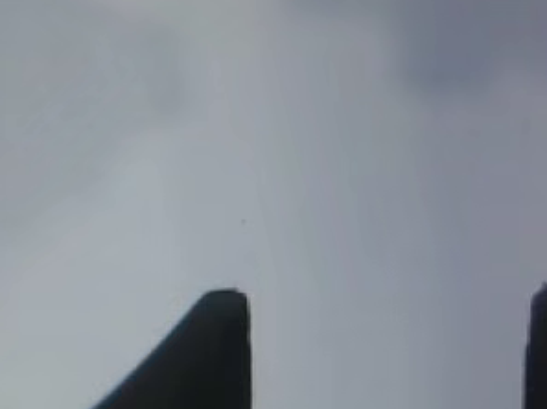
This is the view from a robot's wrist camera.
[request] what is distance between the spot at (319, 336) and the spot at (153, 113)
I need it in millimetres. Leave out the unit.
[reply] 74
[request] So is the spot at (374, 397) further from the camera than 200 mm, would you say? Yes or no?
[reply] yes
[request] what's the real distance the spot at (129, 52) to the spot at (374, 397)
I need it in millimetres. Leave out the unit.
[reply] 112
[request] What distance is the spot at (468, 360) from the camera at in millimetres? Leave out the unit.
[reply] 247
[request] What depth would a depth sensor at the camera report for the spot at (319, 336) in millimetres? Leave out the unit.
[reply] 247
[request] Give me the range from the camera to the spot at (255, 378). I need it in millimetres. Leave out the unit.
[reply] 249
